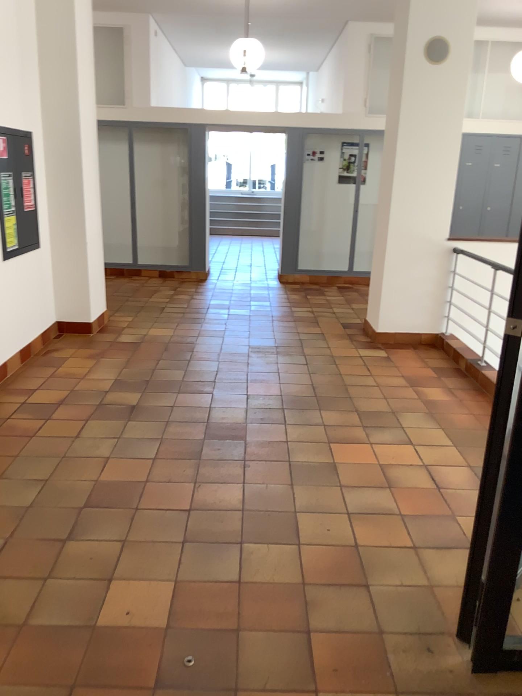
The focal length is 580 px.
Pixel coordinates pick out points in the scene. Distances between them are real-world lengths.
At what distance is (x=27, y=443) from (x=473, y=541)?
2552mm

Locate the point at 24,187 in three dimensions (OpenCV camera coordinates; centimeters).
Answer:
(-187, -121, 457)

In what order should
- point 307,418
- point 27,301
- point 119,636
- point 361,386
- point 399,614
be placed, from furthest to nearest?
point 27,301, point 361,386, point 307,418, point 399,614, point 119,636

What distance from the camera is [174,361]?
16.0ft

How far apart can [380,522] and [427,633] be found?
0.69m

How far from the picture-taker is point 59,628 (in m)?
2.03

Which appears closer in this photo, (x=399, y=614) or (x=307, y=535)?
(x=399, y=614)

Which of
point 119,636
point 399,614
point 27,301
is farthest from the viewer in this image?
point 27,301

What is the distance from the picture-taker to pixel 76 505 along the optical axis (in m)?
2.78

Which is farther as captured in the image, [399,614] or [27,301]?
[27,301]

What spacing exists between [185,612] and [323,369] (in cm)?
289

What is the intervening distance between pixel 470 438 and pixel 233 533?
180cm

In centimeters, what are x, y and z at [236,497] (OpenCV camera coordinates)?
(-12, 79, 290)

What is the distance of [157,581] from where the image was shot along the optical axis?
89.6 inches

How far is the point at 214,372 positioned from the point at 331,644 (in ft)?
9.33

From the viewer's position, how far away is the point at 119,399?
4.06m

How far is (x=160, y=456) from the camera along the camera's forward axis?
10.8 ft

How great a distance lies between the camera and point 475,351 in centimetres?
478

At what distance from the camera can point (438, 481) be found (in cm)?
309

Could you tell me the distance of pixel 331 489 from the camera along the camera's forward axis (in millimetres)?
2994

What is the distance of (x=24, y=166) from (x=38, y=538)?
3.16 m

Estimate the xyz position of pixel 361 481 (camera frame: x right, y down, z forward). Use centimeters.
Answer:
(54, 75, 308)

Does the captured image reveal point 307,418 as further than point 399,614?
Yes
